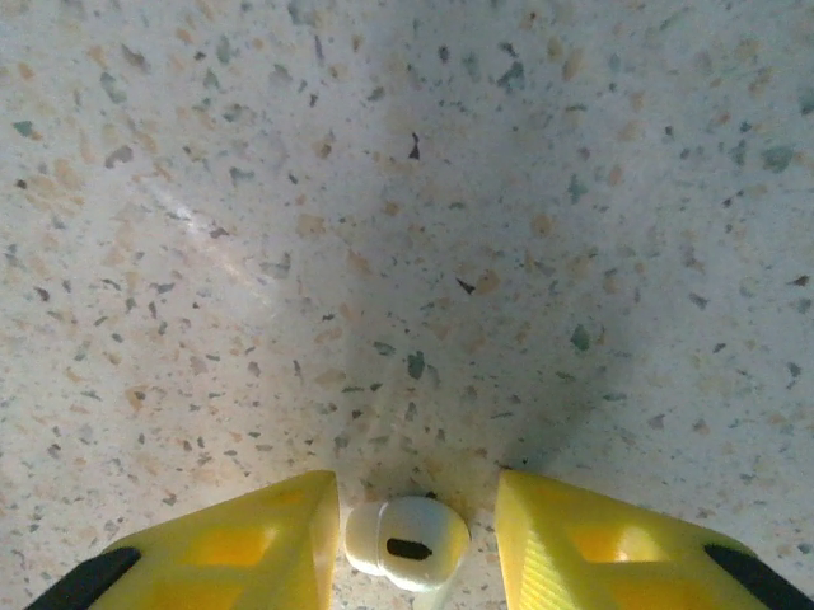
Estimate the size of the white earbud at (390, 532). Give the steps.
Real span: about 2.2 cm
Edge pixels: (349, 516), (460, 561)
Span in pixels = sqrt((460 - 349)^2 + (561 - 516)^2) = 120 px
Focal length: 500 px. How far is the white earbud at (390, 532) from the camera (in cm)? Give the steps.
Depth = focal length * real span / span in pixels = 500 * 2.2 / 120 = 9.2 cm
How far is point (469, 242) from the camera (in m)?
0.073
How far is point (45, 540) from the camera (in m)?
0.110
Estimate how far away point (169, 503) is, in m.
0.101
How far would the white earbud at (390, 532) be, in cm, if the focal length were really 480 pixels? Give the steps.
Depth = focal length * real span / span in pixels = 480 * 2.2 / 120 = 8.8 cm
